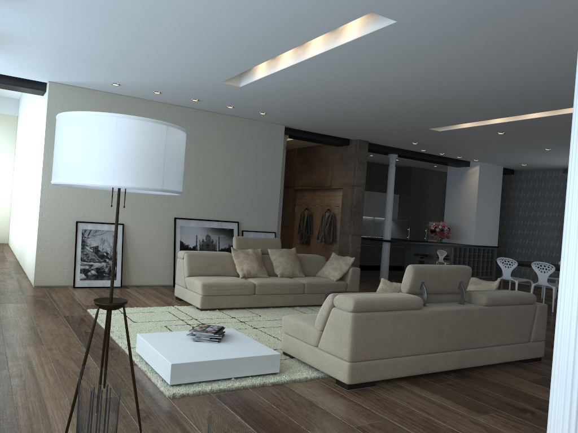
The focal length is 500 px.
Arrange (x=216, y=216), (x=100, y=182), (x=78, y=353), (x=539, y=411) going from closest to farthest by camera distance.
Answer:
(x=100, y=182), (x=539, y=411), (x=78, y=353), (x=216, y=216)

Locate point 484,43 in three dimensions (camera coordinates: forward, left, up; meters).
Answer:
(4.57, -1.78, 1.59)

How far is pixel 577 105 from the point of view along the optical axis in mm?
2014

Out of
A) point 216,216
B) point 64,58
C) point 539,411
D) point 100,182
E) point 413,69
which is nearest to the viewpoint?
point 100,182

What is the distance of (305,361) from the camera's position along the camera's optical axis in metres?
4.25

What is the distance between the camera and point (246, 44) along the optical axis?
5.09 metres

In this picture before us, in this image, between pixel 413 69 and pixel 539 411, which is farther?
pixel 413 69

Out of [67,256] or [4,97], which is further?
[4,97]

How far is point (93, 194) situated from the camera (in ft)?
25.1

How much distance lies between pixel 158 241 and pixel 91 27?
13.1ft

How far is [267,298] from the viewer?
678cm

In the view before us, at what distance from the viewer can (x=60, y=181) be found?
8.34 ft

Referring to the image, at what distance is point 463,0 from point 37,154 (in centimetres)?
689

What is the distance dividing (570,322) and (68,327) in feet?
15.1

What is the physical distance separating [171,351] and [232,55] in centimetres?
325

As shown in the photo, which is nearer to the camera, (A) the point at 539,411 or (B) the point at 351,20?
(A) the point at 539,411

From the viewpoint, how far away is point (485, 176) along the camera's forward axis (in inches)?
492

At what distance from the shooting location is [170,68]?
6150 mm

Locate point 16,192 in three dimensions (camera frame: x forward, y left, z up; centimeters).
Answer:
(1218, 664, 58)

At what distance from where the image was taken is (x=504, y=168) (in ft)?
43.7

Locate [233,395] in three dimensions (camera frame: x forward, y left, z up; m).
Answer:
(3.51, 0.39, -1.26)

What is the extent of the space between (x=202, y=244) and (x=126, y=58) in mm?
3560

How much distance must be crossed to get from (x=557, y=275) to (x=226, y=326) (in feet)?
32.9
